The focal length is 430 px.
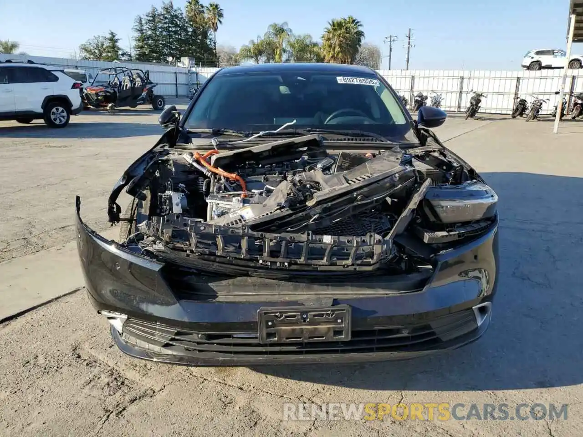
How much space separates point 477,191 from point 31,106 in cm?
1371

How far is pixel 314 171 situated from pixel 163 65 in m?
34.6

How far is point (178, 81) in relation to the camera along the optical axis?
3206 cm

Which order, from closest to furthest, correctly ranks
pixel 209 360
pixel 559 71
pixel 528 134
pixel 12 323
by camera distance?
pixel 209 360
pixel 12 323
pixel 528 134
pixel 559 71

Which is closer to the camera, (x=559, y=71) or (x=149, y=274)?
(x=149, y=274)

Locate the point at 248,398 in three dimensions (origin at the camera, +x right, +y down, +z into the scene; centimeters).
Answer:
(-22, 90, 217)

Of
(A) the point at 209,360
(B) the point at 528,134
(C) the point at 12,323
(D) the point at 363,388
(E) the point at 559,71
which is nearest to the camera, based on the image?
(A) the point at 209,360

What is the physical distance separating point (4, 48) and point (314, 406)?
6295 centimetres

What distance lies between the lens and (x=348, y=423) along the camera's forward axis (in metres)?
2.01

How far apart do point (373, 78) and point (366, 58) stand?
6308cm

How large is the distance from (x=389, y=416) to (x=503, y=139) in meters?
12.4

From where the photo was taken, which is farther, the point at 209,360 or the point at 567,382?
the point at 567,382

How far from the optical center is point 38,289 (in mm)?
3217

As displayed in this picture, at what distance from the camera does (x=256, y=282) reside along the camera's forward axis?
1980mm

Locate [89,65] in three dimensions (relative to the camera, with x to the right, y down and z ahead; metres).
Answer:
(-12.49, -9.50, 26.75)

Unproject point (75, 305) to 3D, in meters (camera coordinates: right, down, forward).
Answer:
(-1.52, 0.61, 3.04)

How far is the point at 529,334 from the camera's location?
2686 millimetres

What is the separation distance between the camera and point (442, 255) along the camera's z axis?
2045 millimetres

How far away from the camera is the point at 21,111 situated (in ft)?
40.8

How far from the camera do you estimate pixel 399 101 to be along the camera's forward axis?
3627 mm

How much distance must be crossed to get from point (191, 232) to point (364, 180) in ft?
2.82

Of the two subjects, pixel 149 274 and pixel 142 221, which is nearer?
pixel 149 274

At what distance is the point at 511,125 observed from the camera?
17.5 meters
